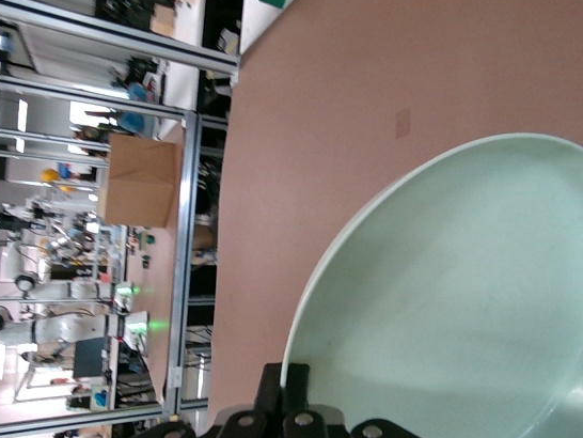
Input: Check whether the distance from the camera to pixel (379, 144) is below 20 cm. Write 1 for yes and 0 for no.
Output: 0
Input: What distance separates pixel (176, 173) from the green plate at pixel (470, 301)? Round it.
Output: ~155 cm
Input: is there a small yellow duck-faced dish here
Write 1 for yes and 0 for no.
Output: 0
